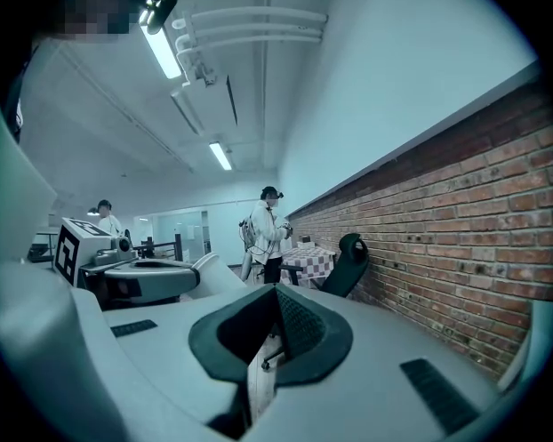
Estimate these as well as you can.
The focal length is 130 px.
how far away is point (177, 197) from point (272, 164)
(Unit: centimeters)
336.5 centimeters.
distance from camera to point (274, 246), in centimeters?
156.2 centimeters.
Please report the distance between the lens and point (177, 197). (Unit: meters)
3.908 meters.
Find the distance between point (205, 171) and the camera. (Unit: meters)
4.030 meters.
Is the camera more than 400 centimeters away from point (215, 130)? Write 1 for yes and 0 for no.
0
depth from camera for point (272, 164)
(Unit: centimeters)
391.0 centimeters.
